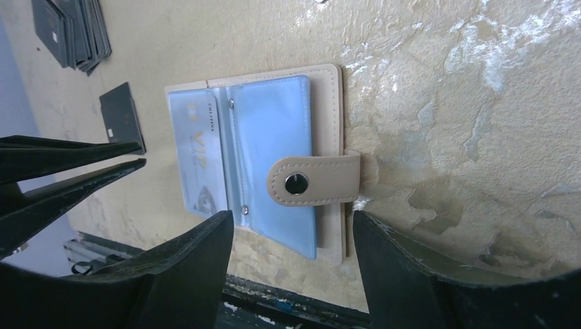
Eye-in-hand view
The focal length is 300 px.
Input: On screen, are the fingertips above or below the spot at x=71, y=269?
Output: above
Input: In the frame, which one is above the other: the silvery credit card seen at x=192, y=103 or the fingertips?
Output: the silvery credit card seen at x=192, y=103
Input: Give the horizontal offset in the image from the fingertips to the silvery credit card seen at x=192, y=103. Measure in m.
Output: left: 0.068
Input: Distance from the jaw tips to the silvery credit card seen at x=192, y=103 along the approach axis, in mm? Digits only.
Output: 88
